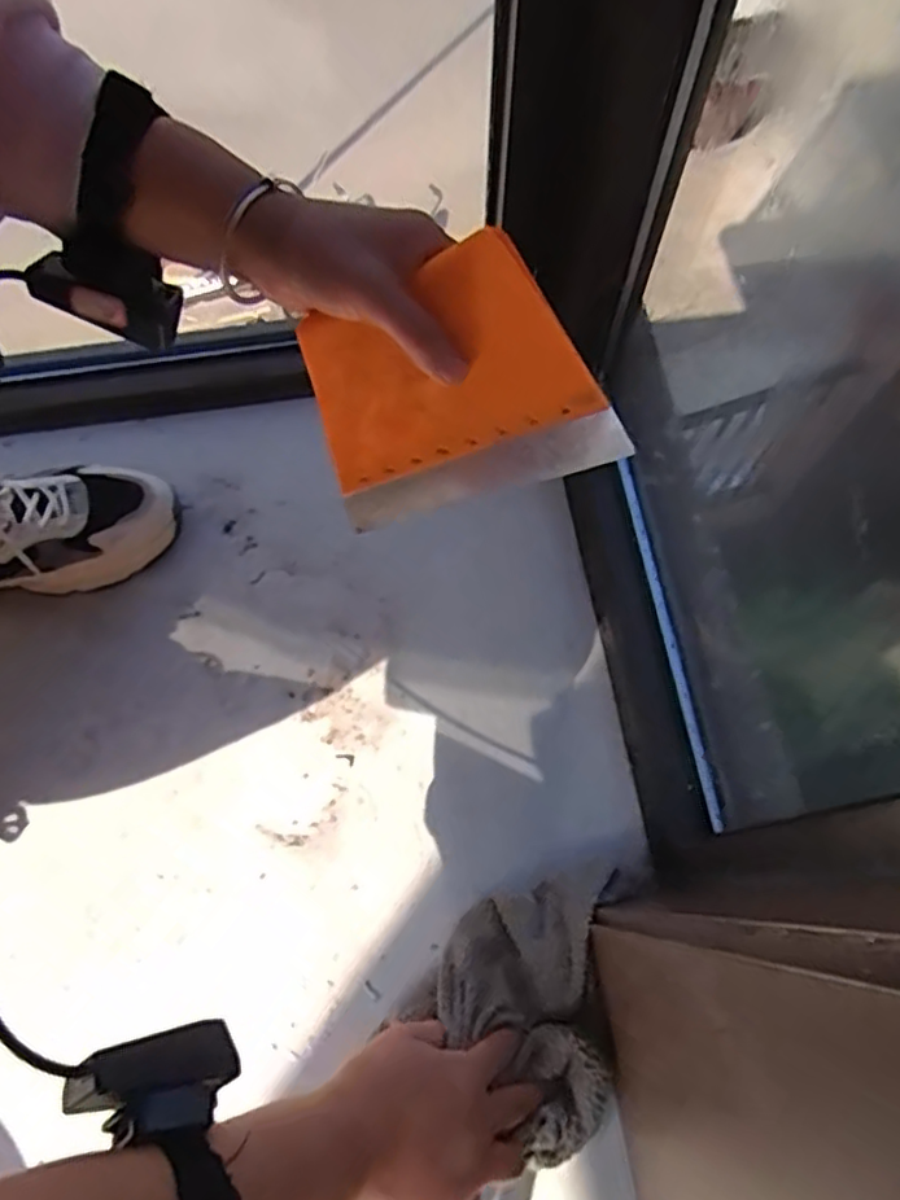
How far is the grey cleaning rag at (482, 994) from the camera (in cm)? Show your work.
Edges: (542, 879), (542, 1170)
Real span: about 18.5 cm
Apparent span = 1170 - 879 = 291 px
Focal length: about 770 px
Distance from the camera = focal length * real span / apparent span = 770 * 18.5 / 291 = 49.0 cm
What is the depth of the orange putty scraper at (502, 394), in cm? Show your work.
Edges: (335, 478), (605, 394)
Real span: about 14.8 cm
Apparent span = sqrt((605 - 335)^2 + (478 - 394)^2) = 283 px
Distance from the camera = focal length * real span / apparent span = 770 * 14.8 / 283 = 40.3 cm
